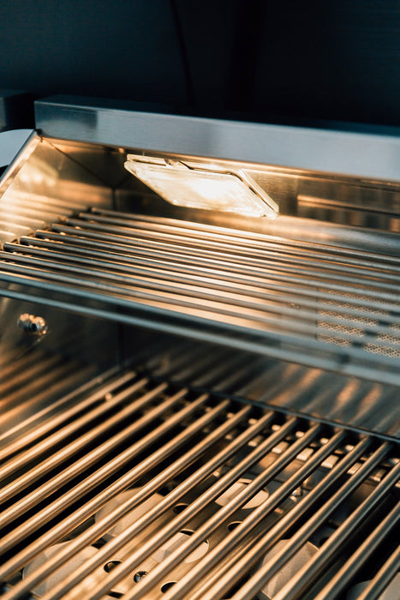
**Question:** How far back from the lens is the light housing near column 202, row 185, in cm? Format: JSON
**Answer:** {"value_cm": 83.3}

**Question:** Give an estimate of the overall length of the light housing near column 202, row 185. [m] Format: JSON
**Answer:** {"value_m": 0.130}

